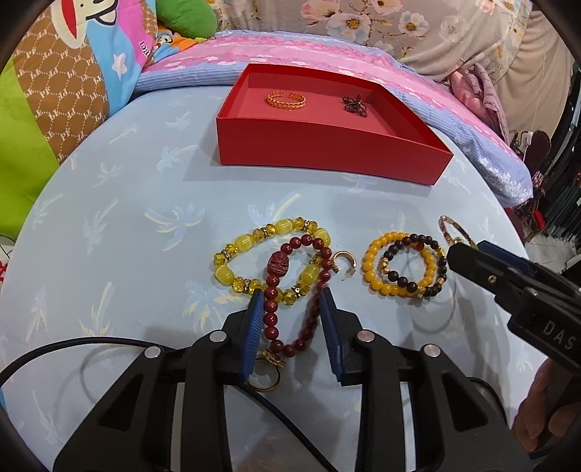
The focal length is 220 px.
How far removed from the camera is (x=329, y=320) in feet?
0.291

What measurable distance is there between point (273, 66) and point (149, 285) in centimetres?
36.7

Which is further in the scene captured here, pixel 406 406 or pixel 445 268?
pixel 445 268

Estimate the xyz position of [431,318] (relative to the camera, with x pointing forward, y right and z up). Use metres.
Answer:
(0.135, 0.105, -0.062)

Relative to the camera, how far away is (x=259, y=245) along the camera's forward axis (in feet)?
0.501

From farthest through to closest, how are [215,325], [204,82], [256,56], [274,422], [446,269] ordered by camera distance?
1. [256,56]
2. [204,82]
3. [446,269]
4. [215,325]
5. [274,422]

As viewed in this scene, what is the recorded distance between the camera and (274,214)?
17.0 cm

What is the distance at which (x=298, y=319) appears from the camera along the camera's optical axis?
0.418 feet

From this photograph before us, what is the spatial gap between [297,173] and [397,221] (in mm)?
102

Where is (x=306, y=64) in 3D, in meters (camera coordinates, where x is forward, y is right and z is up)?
(0.383, 0.034, 0.375)

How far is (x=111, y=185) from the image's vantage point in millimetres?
165

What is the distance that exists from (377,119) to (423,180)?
0.160m

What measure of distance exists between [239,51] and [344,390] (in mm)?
650

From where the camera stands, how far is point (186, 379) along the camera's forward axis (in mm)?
52

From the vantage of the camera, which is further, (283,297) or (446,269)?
(446,269)

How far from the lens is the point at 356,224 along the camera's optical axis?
175 mm

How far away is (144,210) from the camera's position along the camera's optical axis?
0.509 ft

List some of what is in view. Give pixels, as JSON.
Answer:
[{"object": "red bead strand", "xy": [291, 312]}, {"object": "yellow bracelet", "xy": [244, 243]}]
